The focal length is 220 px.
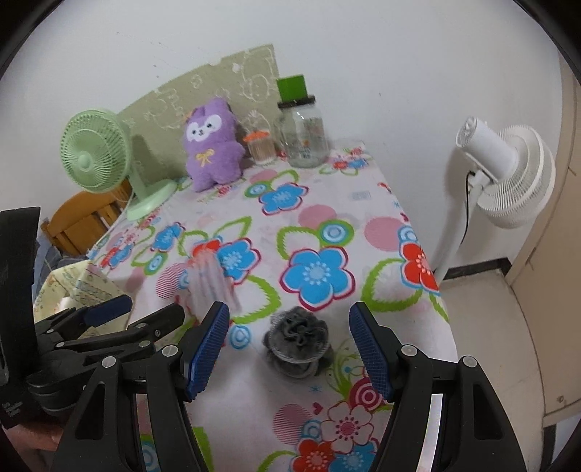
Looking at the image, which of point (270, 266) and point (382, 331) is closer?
point (382, 331)

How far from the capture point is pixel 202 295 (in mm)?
225

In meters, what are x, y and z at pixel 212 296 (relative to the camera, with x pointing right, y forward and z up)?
(-0.080, 0.224, -0.051)

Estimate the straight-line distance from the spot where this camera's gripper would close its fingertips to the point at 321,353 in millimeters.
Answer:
41

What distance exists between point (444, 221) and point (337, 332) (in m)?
0.710

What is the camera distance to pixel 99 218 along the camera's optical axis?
69.9 cm

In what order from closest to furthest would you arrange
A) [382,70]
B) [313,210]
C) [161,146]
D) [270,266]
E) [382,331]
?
[382,331] → [270,266] → [313,210] → [382,70] → [161,146]

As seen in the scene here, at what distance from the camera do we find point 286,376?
167 millimetres

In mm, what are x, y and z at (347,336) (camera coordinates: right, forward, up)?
(52, 182, -77)

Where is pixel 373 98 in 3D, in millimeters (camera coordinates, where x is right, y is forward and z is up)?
(204, 419, 361)

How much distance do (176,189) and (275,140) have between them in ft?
0.948

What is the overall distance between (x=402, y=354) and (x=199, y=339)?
81 millimetres

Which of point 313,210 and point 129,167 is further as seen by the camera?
point 129,167

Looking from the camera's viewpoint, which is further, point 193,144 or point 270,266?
point 193,144

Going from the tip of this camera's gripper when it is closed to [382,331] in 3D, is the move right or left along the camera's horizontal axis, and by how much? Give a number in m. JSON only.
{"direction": "right", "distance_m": 0.039}

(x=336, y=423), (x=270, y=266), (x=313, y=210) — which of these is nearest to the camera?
(x=336, y=423)

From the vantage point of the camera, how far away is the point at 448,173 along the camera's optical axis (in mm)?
525

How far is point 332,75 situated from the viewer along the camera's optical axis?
392 millimetres

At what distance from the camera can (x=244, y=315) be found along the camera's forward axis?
220 millimetres

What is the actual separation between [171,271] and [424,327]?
32.5cm

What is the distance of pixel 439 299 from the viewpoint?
0.180m

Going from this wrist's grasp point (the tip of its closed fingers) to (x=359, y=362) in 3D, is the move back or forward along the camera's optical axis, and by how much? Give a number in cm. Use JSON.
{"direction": "forward", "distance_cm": 3.3}

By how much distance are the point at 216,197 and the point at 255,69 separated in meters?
0.318

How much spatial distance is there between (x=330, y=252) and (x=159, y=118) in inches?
22.81

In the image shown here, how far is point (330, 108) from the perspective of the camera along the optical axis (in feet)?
1.482

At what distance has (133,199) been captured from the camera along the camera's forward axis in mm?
529

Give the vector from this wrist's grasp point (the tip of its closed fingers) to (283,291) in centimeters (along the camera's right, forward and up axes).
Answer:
(-0.7, 10.3, -0.9)
